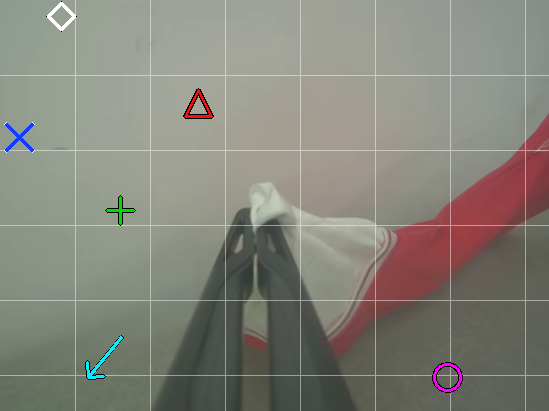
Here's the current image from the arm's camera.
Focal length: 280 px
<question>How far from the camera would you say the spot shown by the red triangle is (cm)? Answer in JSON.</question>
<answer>{"value_cm": 32.8}</answer>
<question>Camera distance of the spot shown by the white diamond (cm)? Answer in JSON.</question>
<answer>{"value_cm": 25.0}</answer>
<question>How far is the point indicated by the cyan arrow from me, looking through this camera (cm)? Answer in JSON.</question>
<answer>{"value_cm": 22.2}</answer>
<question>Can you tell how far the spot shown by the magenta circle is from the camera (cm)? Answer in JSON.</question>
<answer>{"value_cm": 20.7}</answer>
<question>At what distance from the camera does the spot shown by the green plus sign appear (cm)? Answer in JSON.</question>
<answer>{"value_cm": 35.3}</answer>
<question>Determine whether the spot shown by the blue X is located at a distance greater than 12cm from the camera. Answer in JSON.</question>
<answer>{"value": true}</answer>
